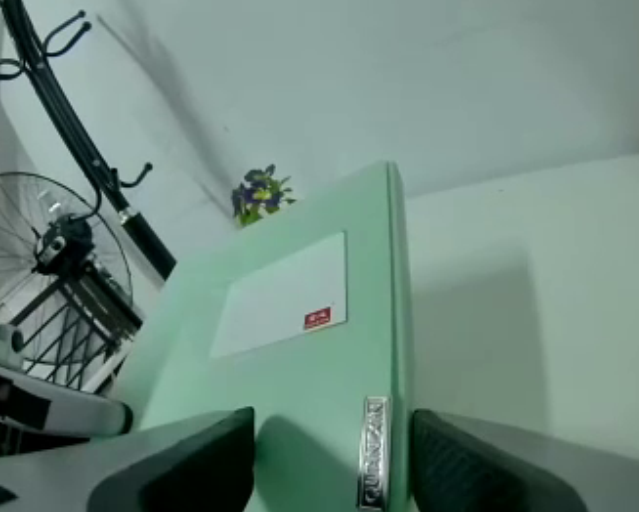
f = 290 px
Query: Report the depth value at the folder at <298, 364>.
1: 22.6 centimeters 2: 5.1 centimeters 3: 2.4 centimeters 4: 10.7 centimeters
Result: 4: 10.7 centimeters
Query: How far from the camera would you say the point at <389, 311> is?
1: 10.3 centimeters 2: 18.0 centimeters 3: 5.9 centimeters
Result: 1: 10.3 centimeters
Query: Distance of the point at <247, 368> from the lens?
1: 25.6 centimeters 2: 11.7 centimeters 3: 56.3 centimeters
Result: 2: 11.7 centimeters
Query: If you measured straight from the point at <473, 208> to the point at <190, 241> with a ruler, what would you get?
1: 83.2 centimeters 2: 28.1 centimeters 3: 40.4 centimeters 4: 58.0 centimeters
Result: 1: 83.2 centimeters
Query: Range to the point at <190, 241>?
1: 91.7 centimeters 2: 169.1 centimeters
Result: 1: 91.7 centimeters
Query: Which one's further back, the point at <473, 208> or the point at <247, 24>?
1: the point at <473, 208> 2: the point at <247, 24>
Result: 2: the point at <247, 24>
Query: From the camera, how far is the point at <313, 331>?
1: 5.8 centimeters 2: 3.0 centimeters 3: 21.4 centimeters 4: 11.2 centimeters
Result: 4: 11.2 centimeters
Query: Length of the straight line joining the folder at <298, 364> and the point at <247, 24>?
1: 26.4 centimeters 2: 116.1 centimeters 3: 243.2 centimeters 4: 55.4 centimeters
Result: 4: 55.4 centimeters
